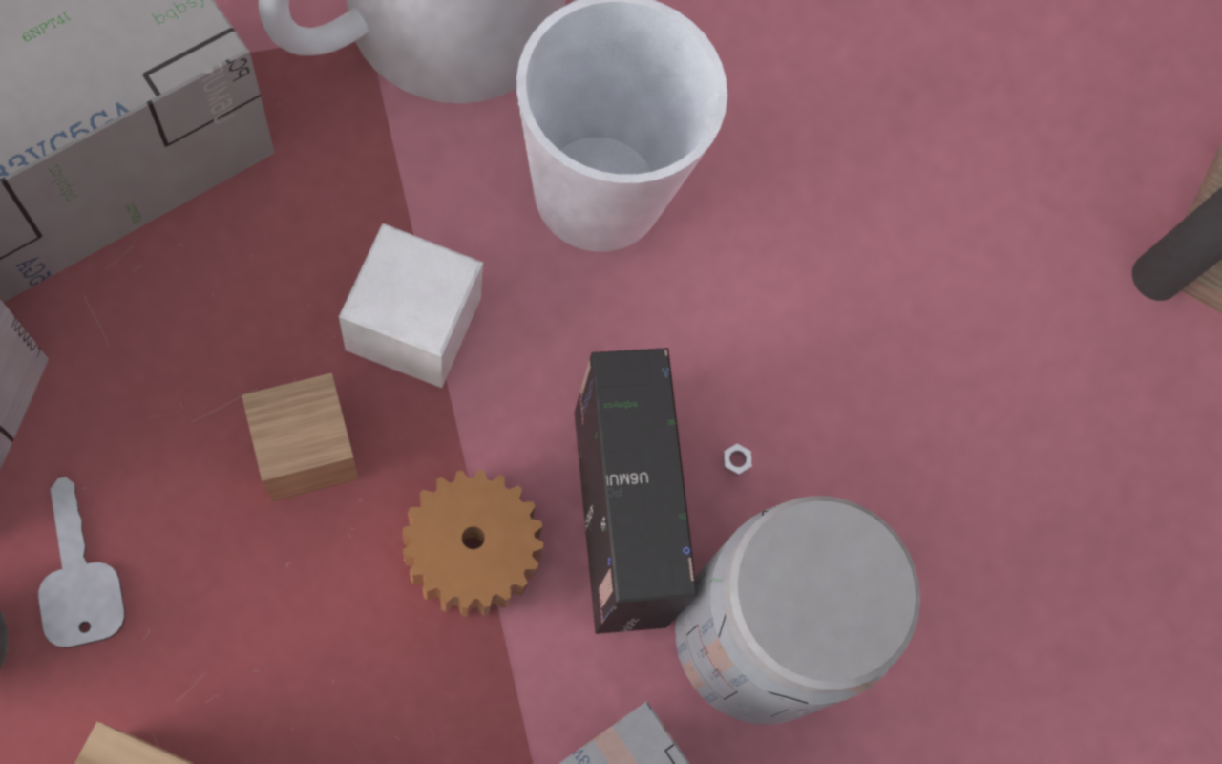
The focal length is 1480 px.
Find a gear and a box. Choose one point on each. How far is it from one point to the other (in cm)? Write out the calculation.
Gear: pixel (462, 521), depth ≈ 49.6 cm
Box: pixel (633, 492), depth ≈ 45.4 cm
Offset in the image plane ≈ 5.8 cm
Depth offset = 49.6 - 45.4 = 4.2 cm
Total distance = √(offset in the image plane² + depth offset²) = √(5.8² + 4.2²) = 7.2 cm
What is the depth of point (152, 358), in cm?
52.1
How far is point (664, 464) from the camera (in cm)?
45.8
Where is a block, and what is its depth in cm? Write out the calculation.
Pixel: (411, 305)
Edge pixels: (386, 366), (435, 244)
Size in the image = √((435 - 386)² + (366 - 244)²) = 131 px
True size ≈ 4.8 cm
Depth = focal length · true size / size in the image = 1480 · 4.8 / 131 = 54.2 cm
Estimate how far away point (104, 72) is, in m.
0.471
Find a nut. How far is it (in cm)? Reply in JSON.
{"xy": [740, 452], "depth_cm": 52.9}
